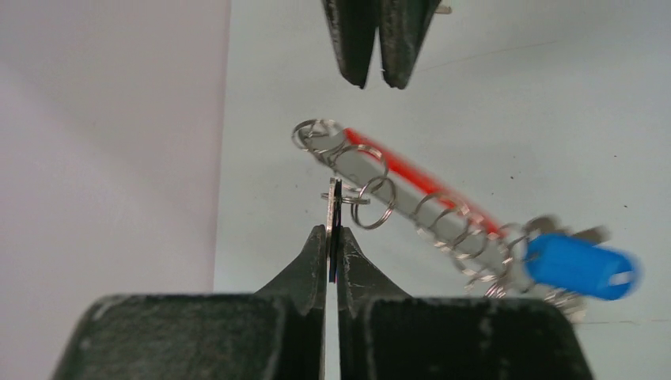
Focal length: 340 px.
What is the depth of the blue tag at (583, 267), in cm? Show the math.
Physical span ≈ 4.8 cm
Endpoints: (526, 252), (637, 281)
Apparent span = sqrt((637 - 526)^2 + (281 - 252)^2) = 115 px
Depth = focal length * physical span / apparent span = 340 * 4.8 / 115 = 14.2 cm
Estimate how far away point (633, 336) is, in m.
0.272
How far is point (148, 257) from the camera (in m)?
0.622
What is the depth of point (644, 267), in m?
0.270
